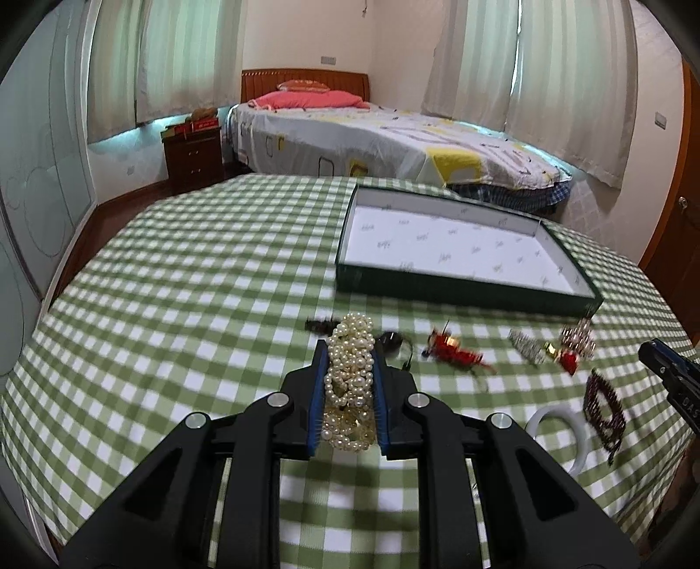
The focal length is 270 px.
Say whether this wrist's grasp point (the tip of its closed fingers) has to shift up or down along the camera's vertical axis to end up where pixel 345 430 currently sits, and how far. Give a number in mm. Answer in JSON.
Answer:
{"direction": "down", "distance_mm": 24}

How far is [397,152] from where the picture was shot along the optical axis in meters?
0.586

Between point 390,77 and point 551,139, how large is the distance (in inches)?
66.64

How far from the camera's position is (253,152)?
4.604 feet

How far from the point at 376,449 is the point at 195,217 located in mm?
388

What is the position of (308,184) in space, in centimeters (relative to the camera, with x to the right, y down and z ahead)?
(-7.3, -17.4, 45.2)

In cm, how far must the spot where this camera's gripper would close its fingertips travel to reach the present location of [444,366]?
10.1

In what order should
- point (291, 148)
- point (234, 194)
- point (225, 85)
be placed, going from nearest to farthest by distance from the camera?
point (234, 194)
point (291, 148)
point (225, 85)

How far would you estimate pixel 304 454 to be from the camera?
0.060 m

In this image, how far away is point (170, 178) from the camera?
1554 millimetres

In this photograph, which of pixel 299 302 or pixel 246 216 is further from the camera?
pixel 246 216

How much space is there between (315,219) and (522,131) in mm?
1759

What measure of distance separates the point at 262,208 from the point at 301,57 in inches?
97.33

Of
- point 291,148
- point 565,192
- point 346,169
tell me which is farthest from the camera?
point 565,192

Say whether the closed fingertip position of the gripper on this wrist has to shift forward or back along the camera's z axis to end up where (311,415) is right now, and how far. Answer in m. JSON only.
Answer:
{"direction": "back", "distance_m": 0.060}

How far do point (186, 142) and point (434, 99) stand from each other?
6.340ft

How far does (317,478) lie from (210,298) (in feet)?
0.595

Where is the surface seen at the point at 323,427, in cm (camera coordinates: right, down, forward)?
(-1.1, 5.9, 9.9)

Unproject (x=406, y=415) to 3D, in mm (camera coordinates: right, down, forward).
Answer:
(17, 39, 71)

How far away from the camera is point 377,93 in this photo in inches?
89.91

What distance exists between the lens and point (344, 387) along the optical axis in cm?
10.0

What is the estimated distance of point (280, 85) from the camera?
5.842 ft

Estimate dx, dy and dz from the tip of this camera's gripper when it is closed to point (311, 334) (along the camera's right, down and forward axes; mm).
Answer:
(-30, 6, 80)

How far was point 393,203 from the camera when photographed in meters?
0.394

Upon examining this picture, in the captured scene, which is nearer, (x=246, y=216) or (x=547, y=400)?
(x=547, y=400)

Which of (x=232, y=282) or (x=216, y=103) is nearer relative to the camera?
(x=232, y=282)

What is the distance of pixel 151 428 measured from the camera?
0.413 feet
